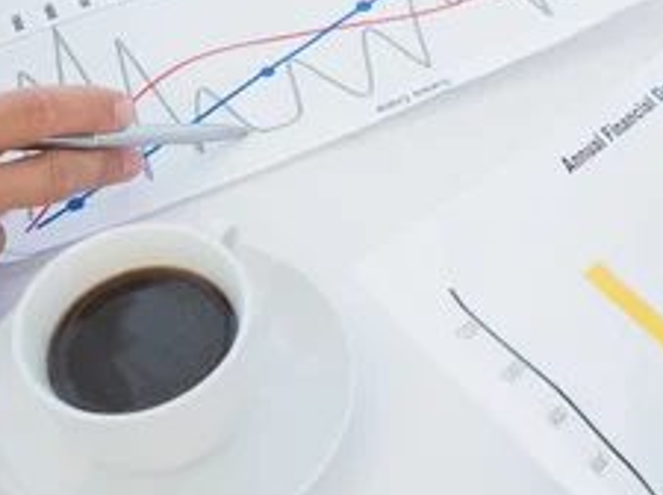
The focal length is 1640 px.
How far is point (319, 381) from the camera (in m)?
0.530
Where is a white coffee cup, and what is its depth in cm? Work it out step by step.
Pixel: (163, 419)
Edge pixels: (95, 237), (193, 461)
Size in the image = sqrt((193 - 95)**2 + (461 - 237)**2) = 244 px
Physical size ~ 7.4 cm
Distance from the camera = focal length * physical size / size in the image = 1640 * 7.4 / 244 = 49.7 cm
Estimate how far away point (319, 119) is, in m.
0.615
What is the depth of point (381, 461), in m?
0.530
